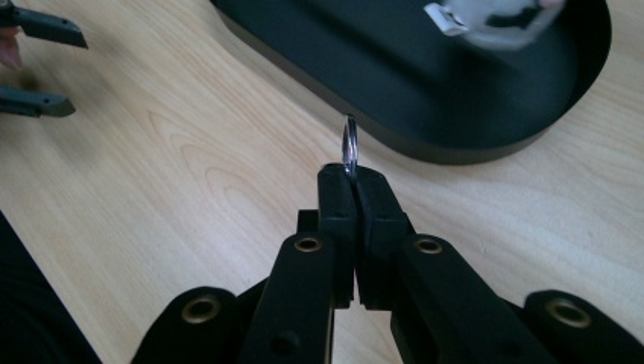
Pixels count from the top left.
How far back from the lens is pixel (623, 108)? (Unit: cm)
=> From the viewpoint of this photo, pixel (623, 108) is 19.5 cm away.
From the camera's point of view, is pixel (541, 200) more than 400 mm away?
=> no
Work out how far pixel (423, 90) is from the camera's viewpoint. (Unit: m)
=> The range from the camera to pixel (423, 90) is 0.221 m.
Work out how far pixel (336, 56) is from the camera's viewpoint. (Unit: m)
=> The distance between the lens and pixel (336, 56) is 0.240 m.
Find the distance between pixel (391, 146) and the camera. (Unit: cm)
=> In this image, the depth of pixel (391, 146) is roughly 21.1 cm.
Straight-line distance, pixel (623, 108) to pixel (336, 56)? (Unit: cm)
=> The segment joining pixel (623, 108) and pixel (336, 56) has a length of 18.1 cm.
